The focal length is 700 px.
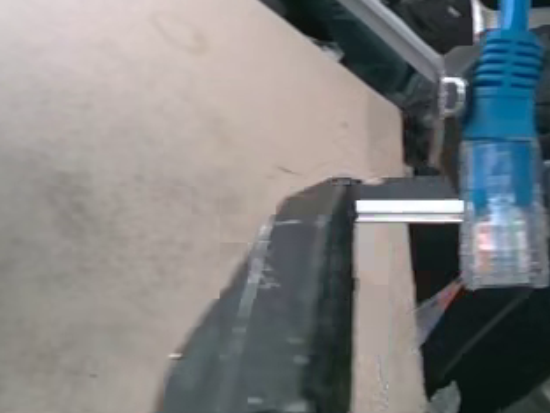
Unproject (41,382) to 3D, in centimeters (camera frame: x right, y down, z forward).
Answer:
(-7.3, 5.6, 24.0)

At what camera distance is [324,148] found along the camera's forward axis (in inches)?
20.18

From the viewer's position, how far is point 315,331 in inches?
2.62

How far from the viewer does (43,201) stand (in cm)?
29.6

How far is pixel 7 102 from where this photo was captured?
323 millimetres

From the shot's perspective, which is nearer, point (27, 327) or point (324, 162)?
point (27, 327)

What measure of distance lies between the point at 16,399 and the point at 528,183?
0.19 m

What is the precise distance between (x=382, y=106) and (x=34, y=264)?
507 mm

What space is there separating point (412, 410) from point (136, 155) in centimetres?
18.3

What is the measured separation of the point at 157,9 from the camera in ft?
1.67

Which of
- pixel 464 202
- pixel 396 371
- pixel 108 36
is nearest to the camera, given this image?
pixel 464 202

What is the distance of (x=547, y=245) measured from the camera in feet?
0.31

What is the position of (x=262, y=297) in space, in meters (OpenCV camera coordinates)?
(-0.001, 0.009, 0.072)

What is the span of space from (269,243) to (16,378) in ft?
0.59

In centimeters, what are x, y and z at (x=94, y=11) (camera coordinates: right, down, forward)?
(-11.0, -12.1, 44.1)

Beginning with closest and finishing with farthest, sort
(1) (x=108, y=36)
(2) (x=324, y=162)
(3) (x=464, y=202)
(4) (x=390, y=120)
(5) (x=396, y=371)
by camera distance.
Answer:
(3) (x=464, y=202)
(5) (x=396, y=371)
(1) (x=108, y=36)
(2) (x=324, y=162)
(4) (x=390, y=120)

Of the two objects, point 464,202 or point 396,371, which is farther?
point 396,371

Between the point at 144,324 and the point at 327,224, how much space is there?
0.701ft

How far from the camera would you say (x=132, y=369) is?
26.5 centimetres

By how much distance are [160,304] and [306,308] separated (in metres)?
0.24

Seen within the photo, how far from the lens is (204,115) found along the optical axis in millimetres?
435

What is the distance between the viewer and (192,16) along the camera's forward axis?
1.771 ft

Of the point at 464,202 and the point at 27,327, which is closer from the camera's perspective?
the point at 464,202
